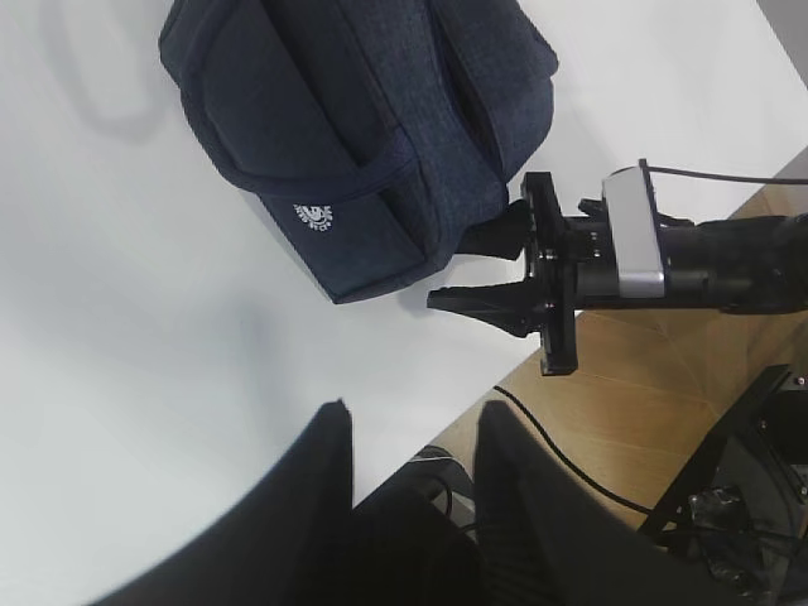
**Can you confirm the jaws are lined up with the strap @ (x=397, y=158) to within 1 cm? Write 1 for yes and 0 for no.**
0

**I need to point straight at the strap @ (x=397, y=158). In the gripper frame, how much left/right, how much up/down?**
left: 0.7 cm / up: 2.4 cm

